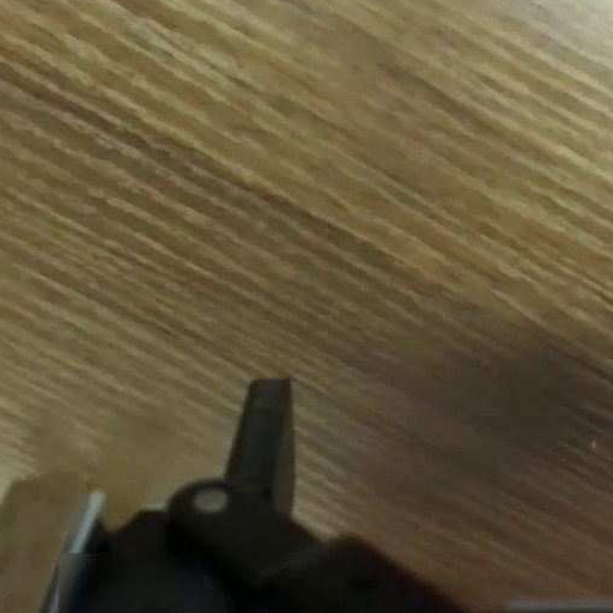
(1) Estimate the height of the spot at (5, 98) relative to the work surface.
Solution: ~0.0 cm
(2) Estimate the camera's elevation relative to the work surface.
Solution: ~20.0 cm
